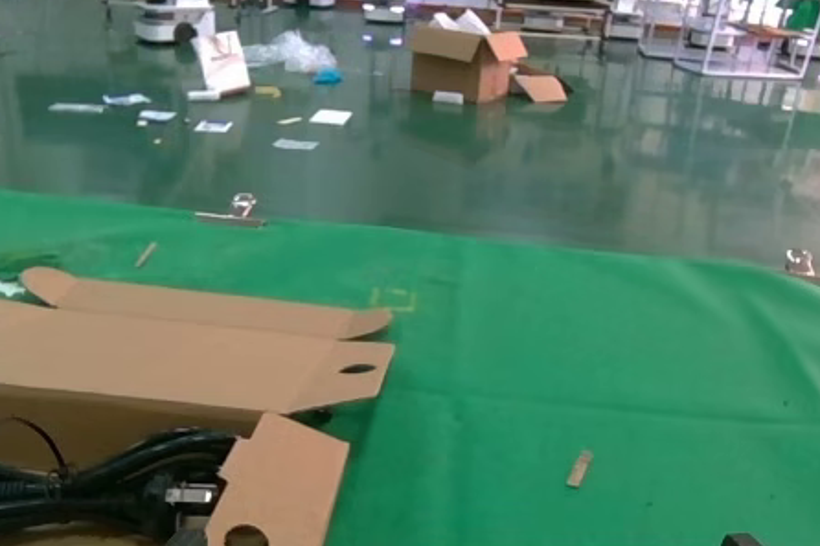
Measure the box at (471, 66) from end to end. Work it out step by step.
Physical span ≈ 56.9 cm
Endpoints: (412, 61), (509, 70)
Span in the image = √((509 - 412)² + (70 - 61)²) = 97 px
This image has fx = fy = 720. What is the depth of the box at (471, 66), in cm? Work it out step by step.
Depth = focal length × physical span / span in the image = 720 × 56.9 / 97 = 422.4 cm
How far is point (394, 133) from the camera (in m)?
3.578
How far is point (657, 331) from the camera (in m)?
0.612
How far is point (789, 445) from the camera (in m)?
0.487
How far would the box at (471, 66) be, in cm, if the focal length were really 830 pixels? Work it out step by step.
Depth = focal length × physical span / span in the image = 830 × 56.9 / 97 = 486.9 cm
